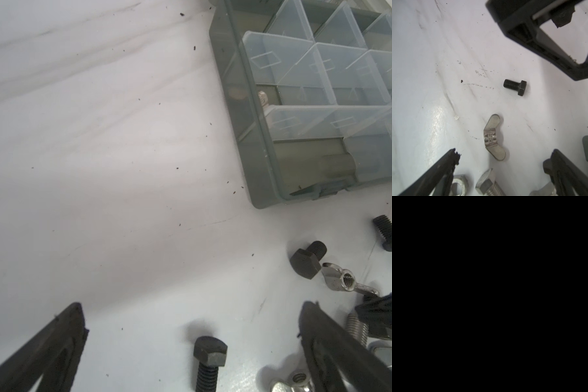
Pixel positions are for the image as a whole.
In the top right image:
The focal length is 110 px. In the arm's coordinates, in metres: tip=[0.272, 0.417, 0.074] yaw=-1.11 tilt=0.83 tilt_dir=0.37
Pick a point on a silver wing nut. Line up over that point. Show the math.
Silver wing nut: at (494, 137)
Going straight down, the gripper lands at: (497, 148)
Offset right in the image ≈ -0.005 m
Offset up in the image ≈ 0.014 m
Image right, in the arm's axes = (cos(yaw), sin(yaw)) = (cos(-1.11), sin(-1.11)) = (0.445, -0.896)
Image up, in the arm's axes = (-sin(yaw), cos(yaw)) = (0.896, 0.445)
Move = offset right * image right + offset up * image up = -0.005 * (0.445, -0.896) + 0.014 * (0.896, 0.445) = (0.010, 0.011) m
Goal = tip + move = (0.272, 0.417) + (0.010, 0.011) = (0.282, 0.428) m
Distance to move = sqrt(0.010^2 + 0.011^2) = 0.015 m
Lined up already (within 0.02 m)? 0.015 < 0.02, so yes
